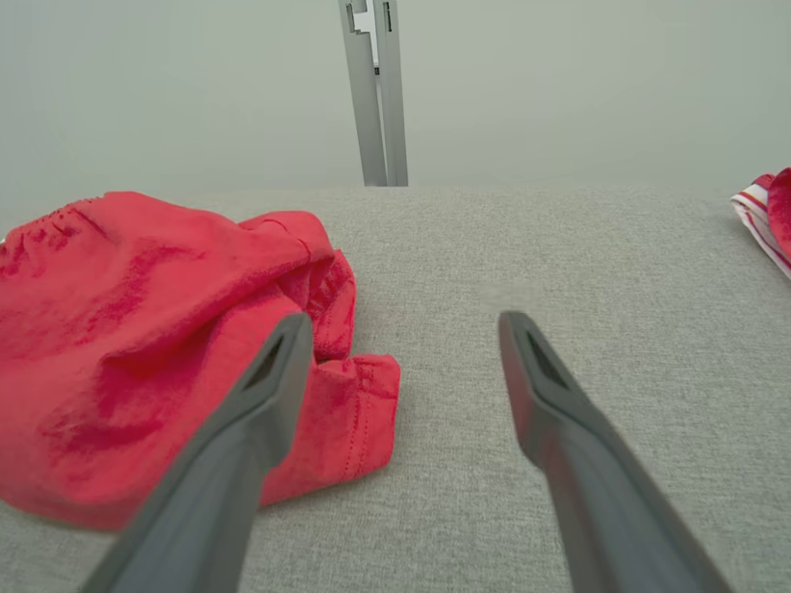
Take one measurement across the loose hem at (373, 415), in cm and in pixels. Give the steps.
Physical span ~ 4.6 cm
Edge pixels: (370, 470), (377, 358)
Apparent span = sqrt((377 - 370)**2 + (470 - 358)**2) = 112 px
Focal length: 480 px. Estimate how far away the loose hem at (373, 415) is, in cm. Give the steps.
Distance from the camera = focal length * physical span / apparent span = 480 * 4.6 / 112 = 19.7 cm
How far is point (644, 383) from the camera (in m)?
0.23
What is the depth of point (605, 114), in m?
0.66
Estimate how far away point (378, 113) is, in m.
0.73
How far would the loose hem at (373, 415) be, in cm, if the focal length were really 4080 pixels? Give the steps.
Distance from the camera = focal length * physical span / apparent span = 4080 * 4.6 / 112 = 167.6 cm
